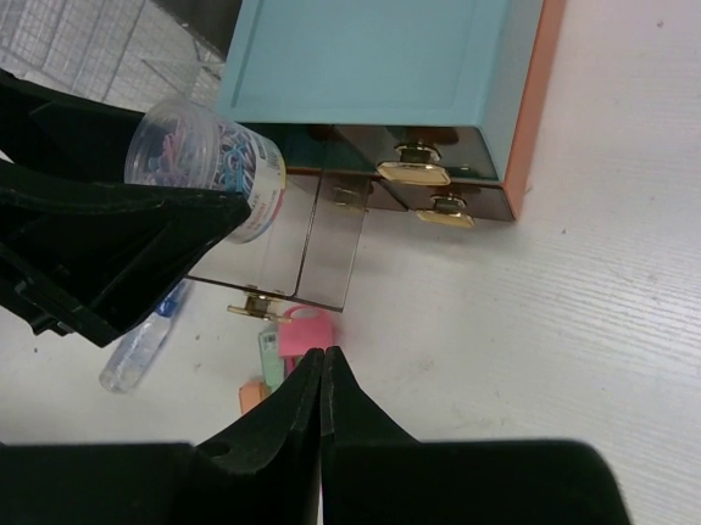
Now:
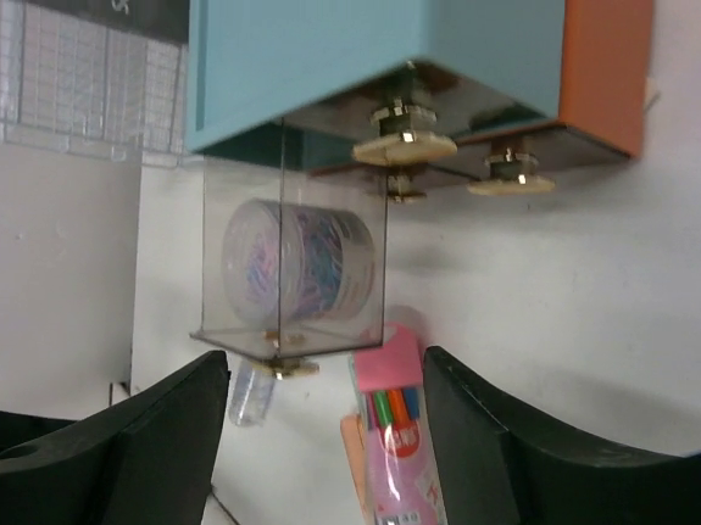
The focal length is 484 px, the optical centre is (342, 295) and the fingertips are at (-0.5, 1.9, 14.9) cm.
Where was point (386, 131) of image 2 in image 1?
[404, 159]
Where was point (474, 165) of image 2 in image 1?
[421, 197]
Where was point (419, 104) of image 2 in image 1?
[435, 149]
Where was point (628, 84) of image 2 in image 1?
[523, 176]
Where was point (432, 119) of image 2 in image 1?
[436, 160]
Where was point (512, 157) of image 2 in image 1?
[452, 199]
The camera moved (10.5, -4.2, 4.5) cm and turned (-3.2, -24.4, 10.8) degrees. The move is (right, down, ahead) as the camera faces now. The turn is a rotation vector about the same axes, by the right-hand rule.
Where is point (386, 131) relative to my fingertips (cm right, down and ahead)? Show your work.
Match in image 1: (404, 159)
Lens distortion: small
Corrected for the turn = (404, 159) rotated by (3.2, 24.4, -10.8) degrees = (606, 73)
Shift in x = 606 − 386 = 220 px
Pixels from centre = 606 − 342 = 264 px
Depth = (focal length × move right − pixels from centre × move ahead) ÷ shift = (484 × 10.5 − 264 × 4.5) ÷ 220 = (5082 − 1188) ÷ 220 = 3894 ÷ 220 = 17.7 cm
Right of the camera = (x − centre x) × depth ÷ focal length = (386 − 342) × 17.7 ÷ 484 = 1.6 cm
Down from the camera = (y − centre y) × depth ÷ focal length = (131 − 295) × 17.7 ÷ 484 = -6.0 cm
Offset = (right, down, depth) − fingertips = (1.6, -6.0, 17.7) − (-0.5, 1.9, 14.9) = (2.1, -7.9, 2.8) cm
Would the fingertips close on that exact spot? no
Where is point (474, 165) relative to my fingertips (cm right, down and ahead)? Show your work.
Match in image 1: (421, 197)
Lens distortion: small
Corrected for the turn = (421, 197) rotated by (3.2, 24.4, -10.8) degrees = (637, 111)
Shift in x = 637 − 474 = 163 px
Pixels from centre = 637 − 342 = 295 px
Depth = (focal length × move right − pixels from centre × move ahead) ÷ shift = (484 × 10.5 − 295 × 4.5) ÷ 163 = (5082 − 1327.5) ÷ 163 = 3754.5 ÷ 163 = 23.0 cm
Right of the camera = (x − centre x) × depth ÷ focal length = (474 − 342) × 23.0 ÷ 484 = 6.3 cm
Down from the camera = (y − centre y) × depth ÷ focal length = (165 − 295) × 23.0 ÷ 484 = -6.2 cm
Offset = (right, down, depth) − fingertips = (6.3, -6.2, 23.0) − (-0.5, 1.9, 14.9) = (6.8, -8.1, 8.1) cm
Would the fingertips close on that exact spot? no
